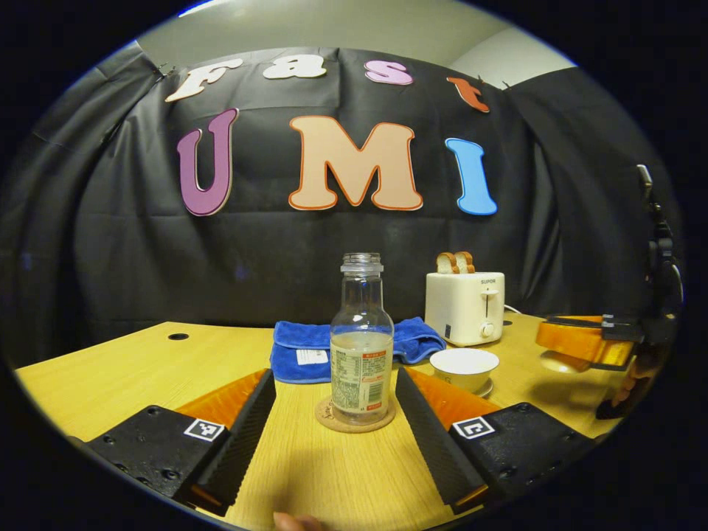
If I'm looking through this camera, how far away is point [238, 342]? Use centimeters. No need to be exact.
Maybe 43 centimeters.

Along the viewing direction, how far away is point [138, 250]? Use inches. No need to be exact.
Approximately 18 inches.

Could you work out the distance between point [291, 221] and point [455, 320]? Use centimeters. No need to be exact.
Roughly 43 centimeters in a straight line.

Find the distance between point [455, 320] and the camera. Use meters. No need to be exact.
The camera is 0.41 meters from point [455, 320].

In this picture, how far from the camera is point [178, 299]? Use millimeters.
496 millimeters from the camera.

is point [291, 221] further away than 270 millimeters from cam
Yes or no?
yes

